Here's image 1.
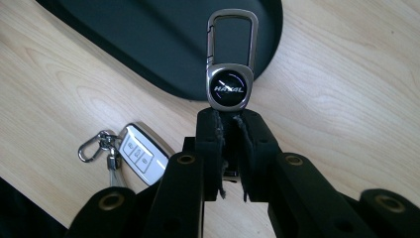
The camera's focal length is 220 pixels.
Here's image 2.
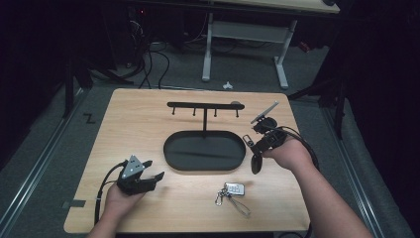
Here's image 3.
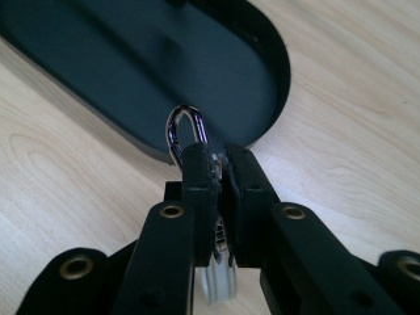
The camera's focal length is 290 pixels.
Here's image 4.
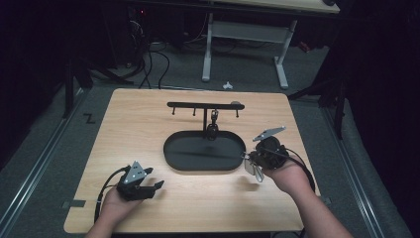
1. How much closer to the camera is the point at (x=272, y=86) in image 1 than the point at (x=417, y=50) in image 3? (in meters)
0.064
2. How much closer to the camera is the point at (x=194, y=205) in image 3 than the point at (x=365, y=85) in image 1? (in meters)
0.148
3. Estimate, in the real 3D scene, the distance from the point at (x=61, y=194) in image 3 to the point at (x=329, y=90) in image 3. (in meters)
0.248
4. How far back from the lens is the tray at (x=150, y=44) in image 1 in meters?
0.236
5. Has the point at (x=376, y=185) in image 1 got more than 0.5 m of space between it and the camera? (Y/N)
N
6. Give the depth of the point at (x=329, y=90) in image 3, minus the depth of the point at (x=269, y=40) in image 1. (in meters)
0.042
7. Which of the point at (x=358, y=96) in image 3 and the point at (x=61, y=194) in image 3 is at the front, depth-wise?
point at (x=61, y=194) in image 3
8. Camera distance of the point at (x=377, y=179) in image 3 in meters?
0.253
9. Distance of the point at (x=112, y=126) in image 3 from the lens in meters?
0.219
